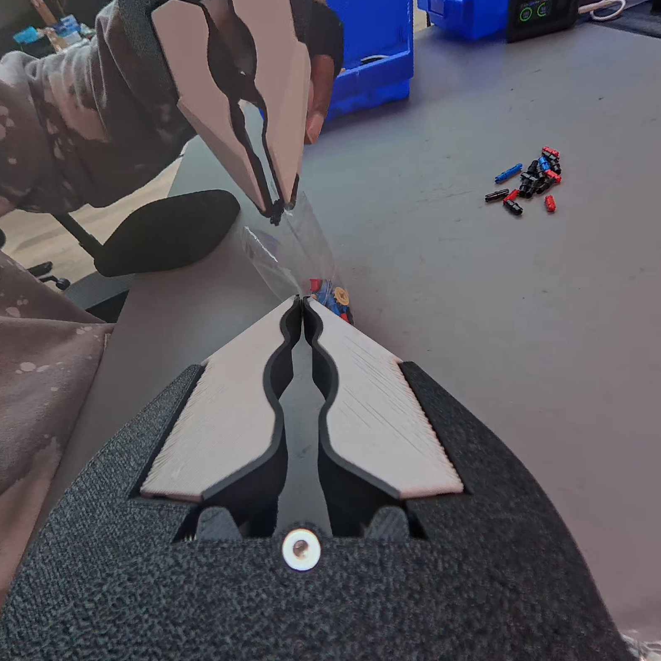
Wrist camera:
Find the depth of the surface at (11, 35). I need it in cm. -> 371
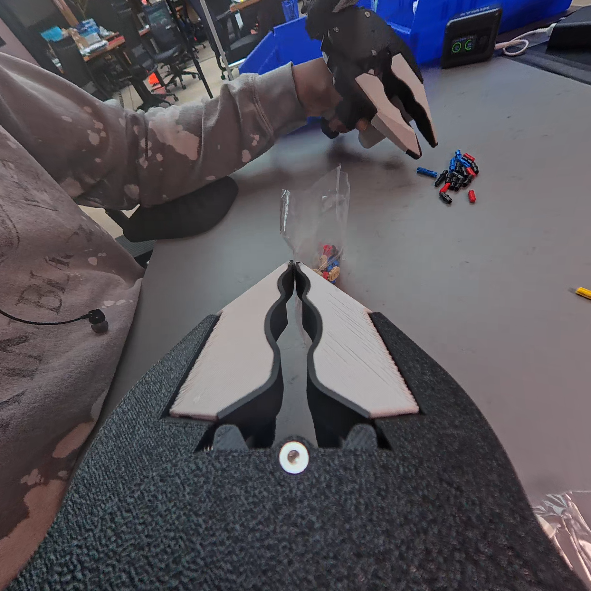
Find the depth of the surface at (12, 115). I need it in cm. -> 25
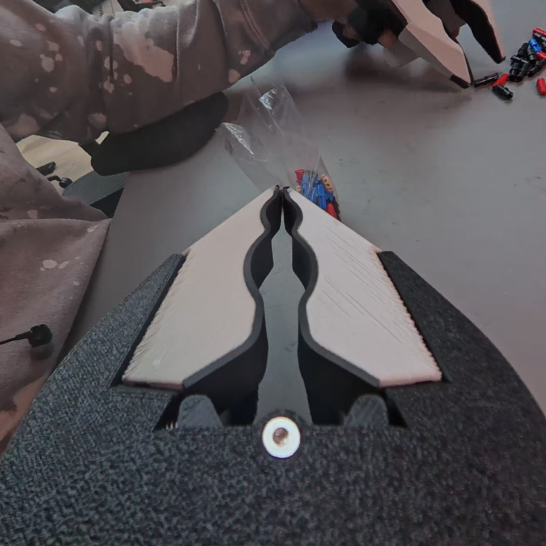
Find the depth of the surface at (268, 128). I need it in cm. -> 16
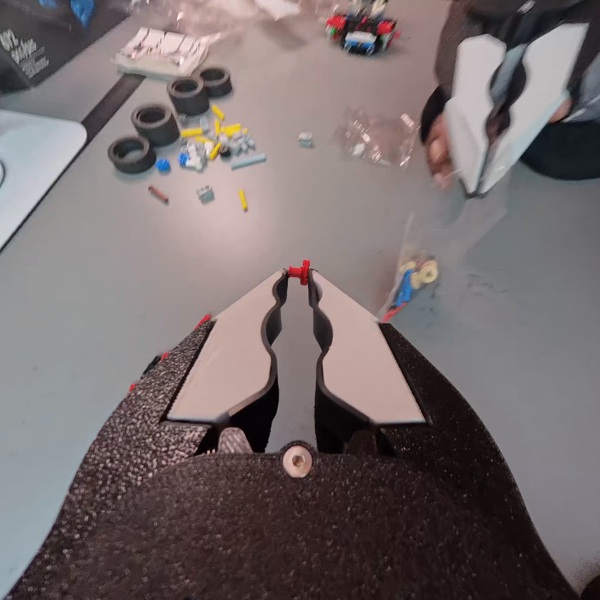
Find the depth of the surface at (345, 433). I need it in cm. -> 7
